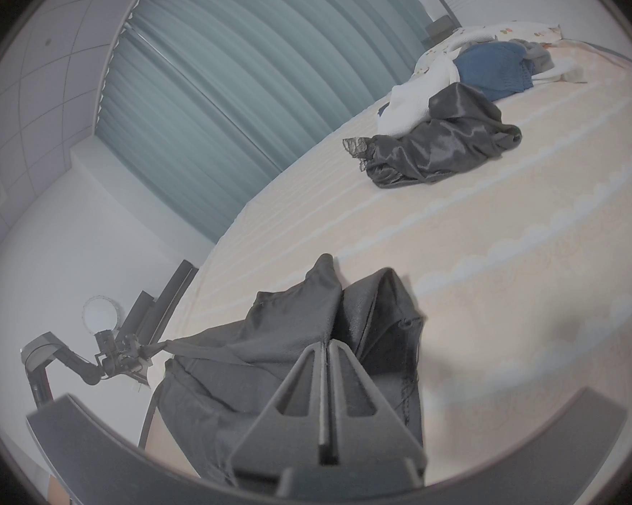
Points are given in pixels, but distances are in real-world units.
Pixel column 281, row 293 and pixel column 315, row 115 sit about 1.435 meters from each other.
Looking at pixel column 273, row 166 and pixel column 315, row 115, what sits nearer the lens is pixel column 315, row 115.
Out of pixel column 347, row 99 and pixel column 281, row 293, the one further from the camera is pixel column 347, row 99.
Depth comparison of pixel column 251, row 212 and pixel column 424, row 264: the farther is pixel column 251, row 212.
Along the camera's viewing axis, pixel column 221, row 190 is 1.814 meters out.
A string stretched from pixel column 273, row 166 to pixel column 347, row 99 would measure 0.832 meters.
